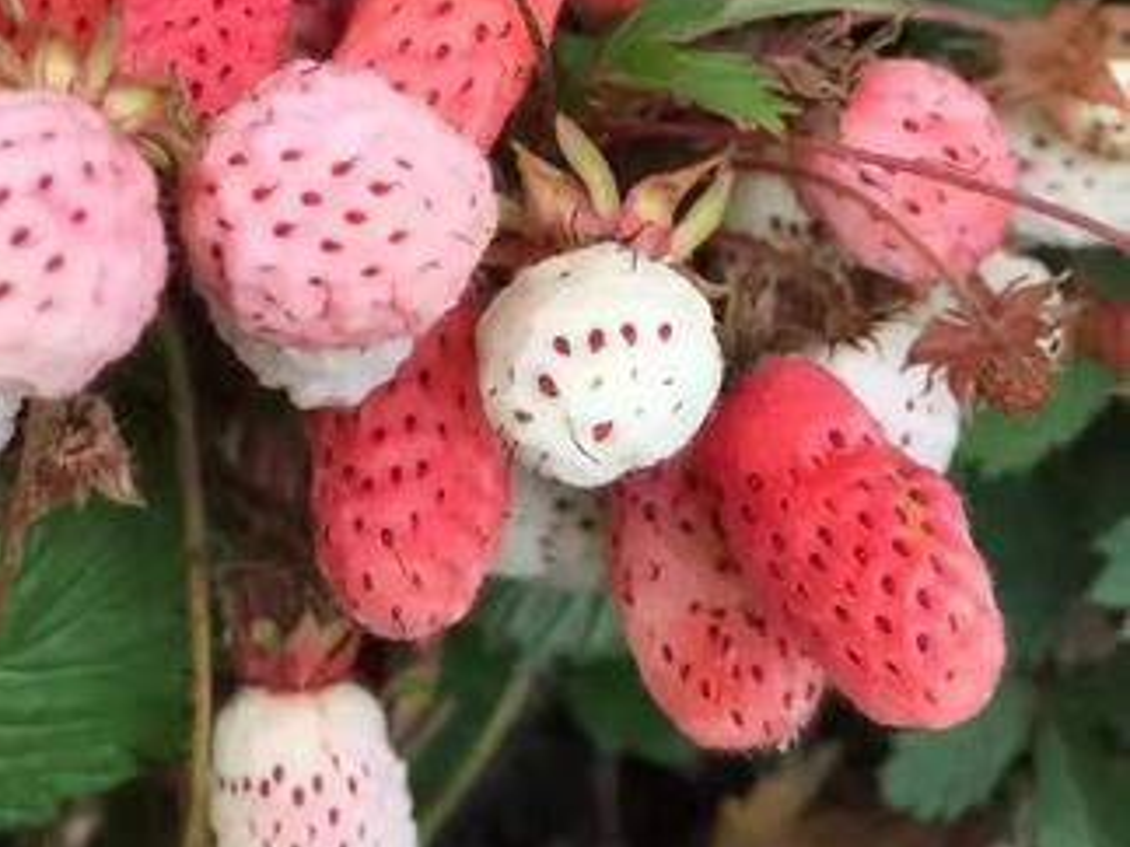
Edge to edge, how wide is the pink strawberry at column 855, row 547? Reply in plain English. I'd say 0.5 inches.
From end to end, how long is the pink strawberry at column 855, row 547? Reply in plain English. About 0.9 inches, I think.
